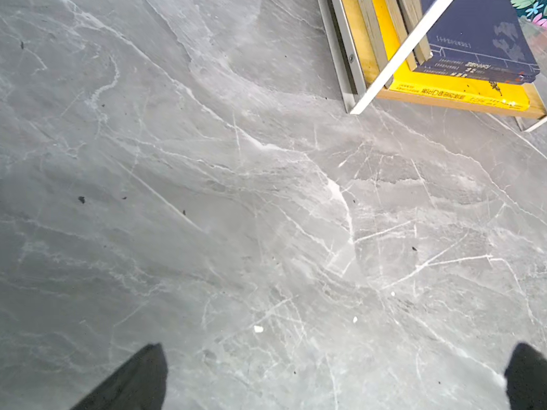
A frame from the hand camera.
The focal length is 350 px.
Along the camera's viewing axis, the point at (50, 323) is 20.3 centimeters out.
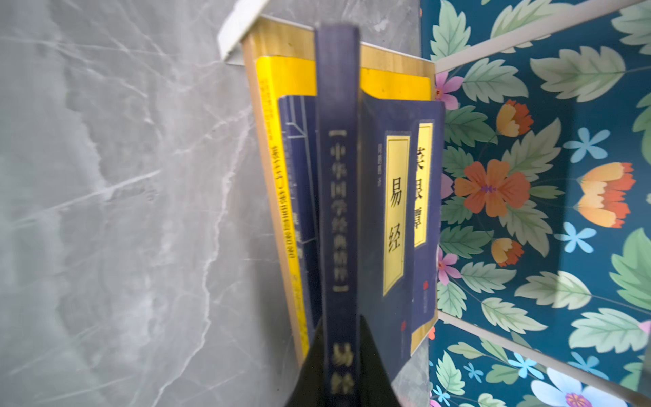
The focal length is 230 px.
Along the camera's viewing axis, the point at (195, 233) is 13.4 centimeters out.
